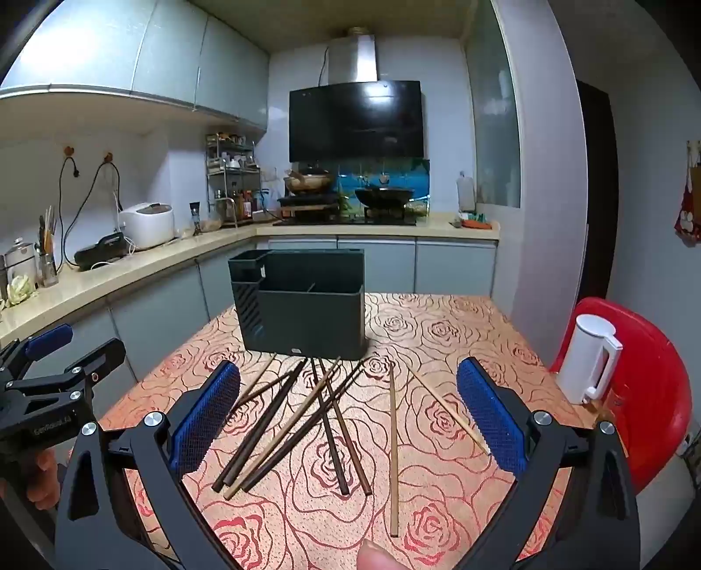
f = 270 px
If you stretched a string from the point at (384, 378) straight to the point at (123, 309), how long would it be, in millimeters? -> Approximately 747 mm.
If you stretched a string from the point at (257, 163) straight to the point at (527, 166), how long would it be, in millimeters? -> Approximately 1594 mm.
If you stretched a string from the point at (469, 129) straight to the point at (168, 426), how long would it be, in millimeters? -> Approximately 1880 mm.
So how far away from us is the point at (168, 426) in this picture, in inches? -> Its depth is about 2.5 in.
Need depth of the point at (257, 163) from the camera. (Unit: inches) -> Roughly 64.1 in.
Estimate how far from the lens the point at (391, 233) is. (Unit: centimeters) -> Approximately 118.2 cm.
